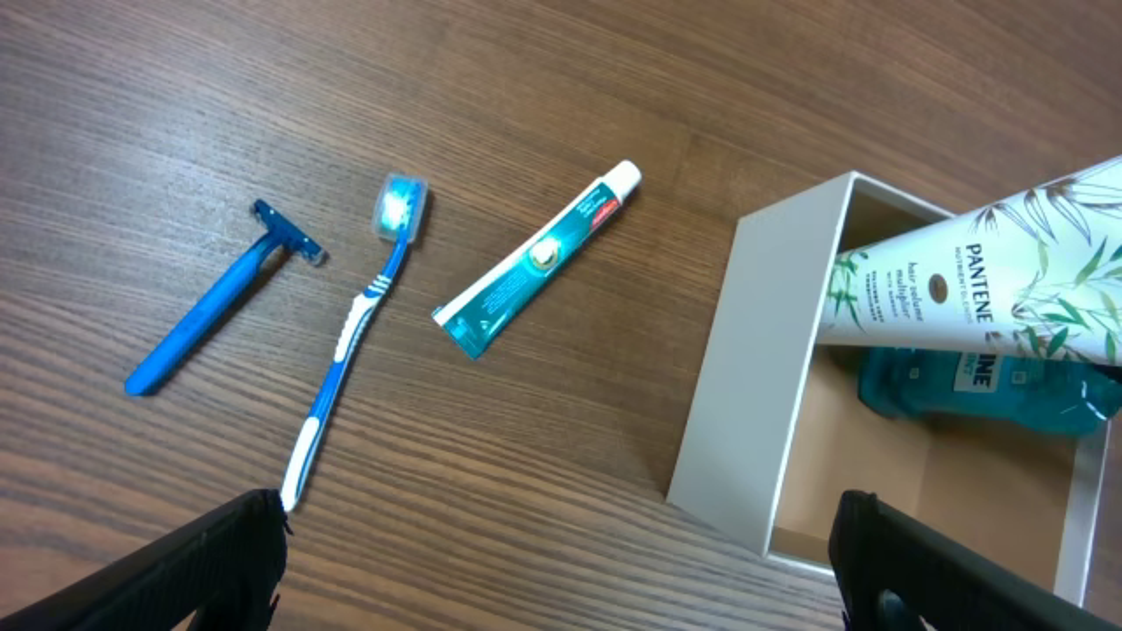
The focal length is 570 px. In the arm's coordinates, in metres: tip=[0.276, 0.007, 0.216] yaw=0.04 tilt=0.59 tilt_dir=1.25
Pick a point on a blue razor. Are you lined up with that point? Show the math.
Blue razor: pixel (153, 370)
Spot straight below the gripper: (466, 413)
Offset right in the image ≈ -0.151 m
Offset up in the image ≈ 0.022 m
Image right, in the arm's axes = (cos(yaw), sin(yaw)) = (cos(0.04), sin(0.04)) = (0.999, 0.040)
Image up, in the arm's axes = (-sin(yaw), cos(yaw)) = (-0.040, 0.999)
Move = offset right × image right + offset up × image up = -0.151 × (0.999, 0.040) + 0.022 × (-0.040, 0.999) = (-0.152, 0.016) m
Goal = tip + move = (0.276, 0.007) + (-0.152, 0.016) = (0.124, 0.023) m
Length of the move = √((-0.152)² + 0.016²) = 0.153 m
Lined up (within 0.02 m)? 0.153 ≥ 0.02, so no
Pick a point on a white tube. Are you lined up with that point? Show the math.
White tube: pixel (994, 281)
Spot straight below the gripper: (466, 413)
Offset right in the image ≈ 0.175 m
Offset up in the image ≈ 0.058 m
Image right, in the arm's axes = (cos(yaw), sin(yaw)) = (cos(0.04), sin(0.04)) = (0.999, 0.040)
Image up, in the arm's axes = (-sin(yaw), cos(yaw)) = (-0.040, 0.999)
Move = offset right × image right + offset up × image up = 0.175 × (0.999, 0.040) + 0.058 × (-0.040, 0.999) = (0.173, 0.065) m
Goal = tip + move = (0.276, 0.007) + (0.173, 0.065) = (0.449, 0.072) m
Length of the move = √(0.173² + 0.065²) = 0.185 m
Lined up (within 0.02 m)? 0.185 ≥ 0.02, so no
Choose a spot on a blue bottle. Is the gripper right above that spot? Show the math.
Blue bottle: pixel (1058, 397)
Spot straight below the gripper: (466, 413)
Offset right in the image ≈ 0.263 m
Offset up in the image ≈ 0.015 m
Image right, in the arm's axes = (cos(yaw), sin(yaw)) = (cos(0.04), sin(0.04)) = (0.999, 0.040)
Image up, in the arm's axes = (-sin(yaw), cos(yaw)) = (-0.040, 0.999)
Move = offset right × image right + offset up × image up = 0.263 × (0.999, 0.040) + 0.015 × (-0.040, 0.999) = (0.262, 0.026) m
Goal = tip + move = (0.276, 0.007) + (0.262, 0.026) = (0.538, 0.033) m
Length of the move = √(0.262² + 0.026²) = 0.263 m
Lined up (within 0.02 m)? 0.263 ≥ 0.02, so no
